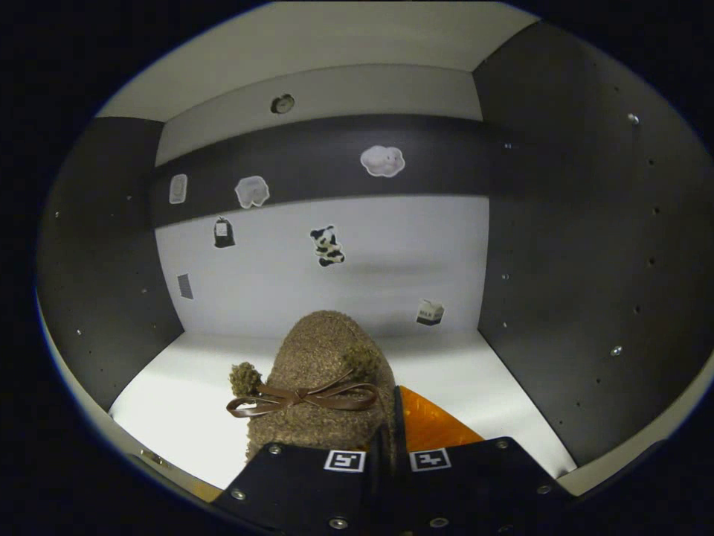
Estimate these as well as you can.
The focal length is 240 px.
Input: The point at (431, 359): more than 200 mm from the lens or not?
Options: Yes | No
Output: Yes
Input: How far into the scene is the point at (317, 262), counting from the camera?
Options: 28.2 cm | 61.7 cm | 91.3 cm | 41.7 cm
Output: 28.2 cm
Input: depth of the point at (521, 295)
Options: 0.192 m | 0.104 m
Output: 0.192 m
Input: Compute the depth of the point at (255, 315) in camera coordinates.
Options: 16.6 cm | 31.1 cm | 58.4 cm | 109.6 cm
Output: 31.1 cm
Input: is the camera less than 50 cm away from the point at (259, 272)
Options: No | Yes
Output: Yes
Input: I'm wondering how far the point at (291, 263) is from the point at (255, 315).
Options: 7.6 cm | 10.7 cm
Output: 10.7 cm
